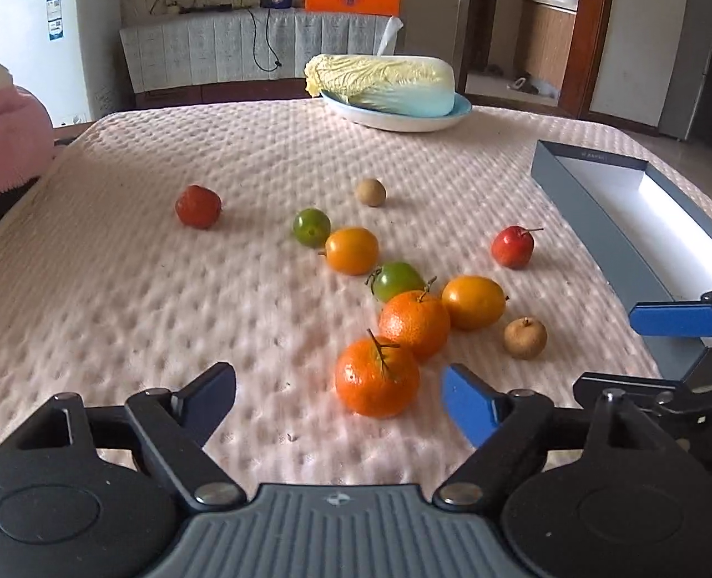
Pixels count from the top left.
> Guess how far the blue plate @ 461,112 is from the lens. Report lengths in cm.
48.8 centimeters
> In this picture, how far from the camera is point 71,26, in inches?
41.7 inches
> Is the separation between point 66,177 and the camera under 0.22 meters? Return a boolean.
false
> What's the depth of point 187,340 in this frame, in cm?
21.8 centimeters
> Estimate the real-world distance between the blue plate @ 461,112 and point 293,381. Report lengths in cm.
42.8 centimeters
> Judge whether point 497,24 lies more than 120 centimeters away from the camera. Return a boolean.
true
